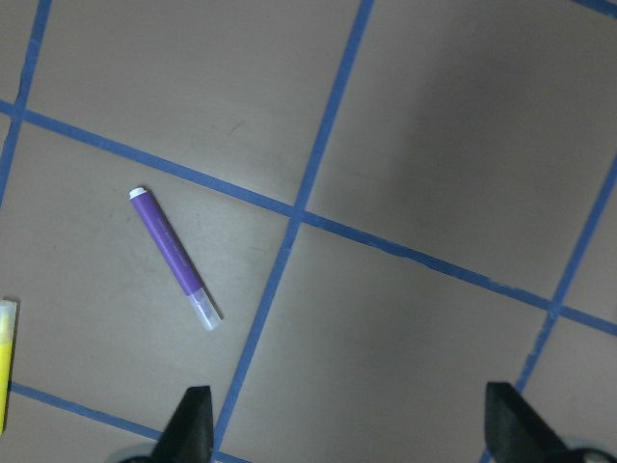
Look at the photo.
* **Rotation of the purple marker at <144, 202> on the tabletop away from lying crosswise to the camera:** 63 degrees
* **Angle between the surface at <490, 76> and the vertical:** 90 degrees
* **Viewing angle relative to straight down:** 10 degrees
